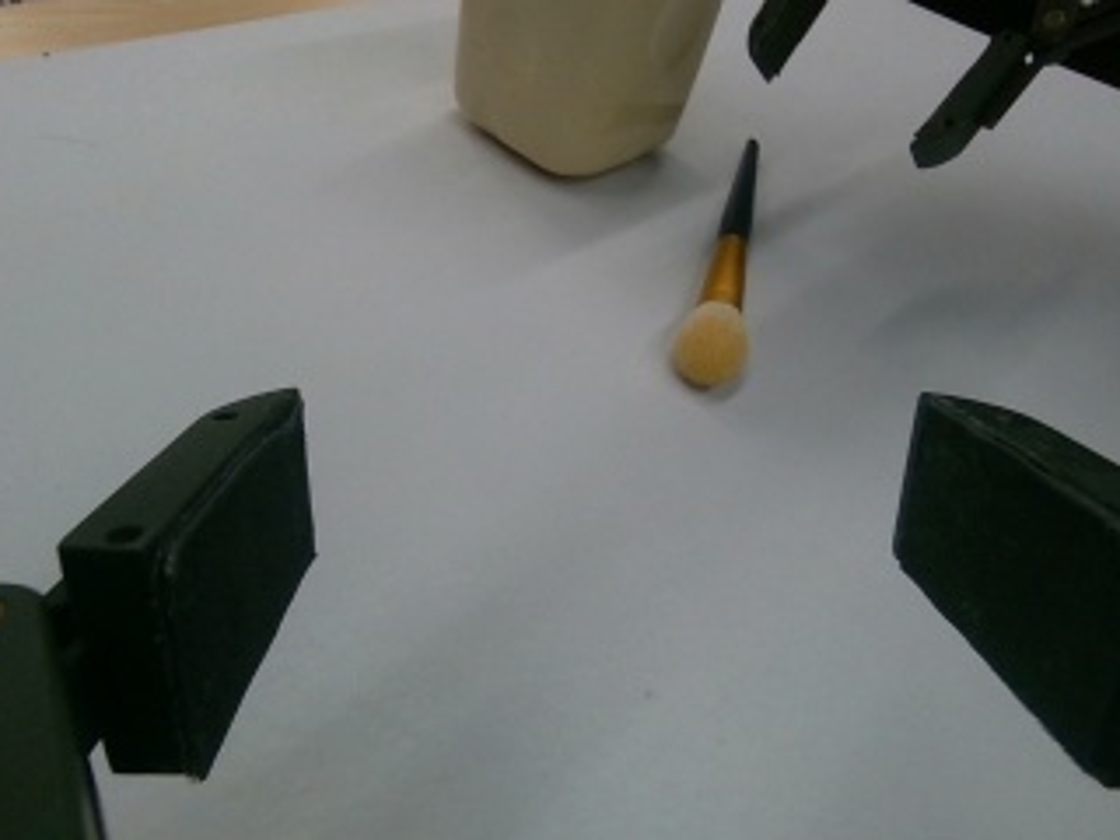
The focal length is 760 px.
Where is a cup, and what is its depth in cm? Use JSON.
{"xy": [582, 82], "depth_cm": 28.0}
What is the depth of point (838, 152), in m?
0.390
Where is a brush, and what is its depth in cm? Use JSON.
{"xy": [726, 278], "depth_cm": 27.2}
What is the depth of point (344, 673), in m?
0.158
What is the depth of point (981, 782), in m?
0.170
